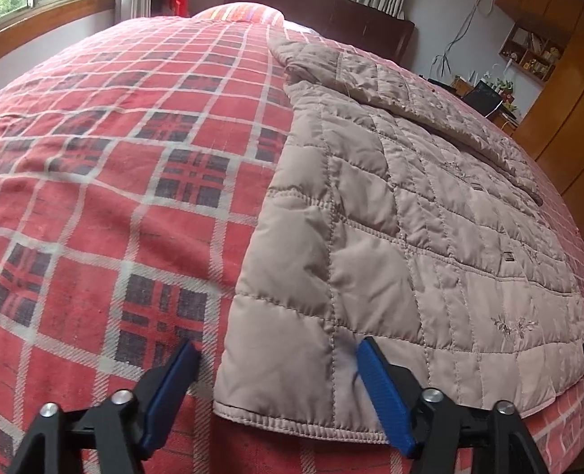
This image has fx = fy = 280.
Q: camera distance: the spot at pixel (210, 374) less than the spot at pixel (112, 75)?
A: Yes
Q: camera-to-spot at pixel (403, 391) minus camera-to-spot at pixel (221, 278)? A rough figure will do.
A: -0.06 meters
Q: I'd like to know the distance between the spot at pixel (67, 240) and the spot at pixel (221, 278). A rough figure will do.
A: 0.10 meters
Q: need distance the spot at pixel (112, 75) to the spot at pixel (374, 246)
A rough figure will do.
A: 0.37 meters
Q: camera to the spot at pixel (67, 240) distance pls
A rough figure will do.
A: 0.12 meters
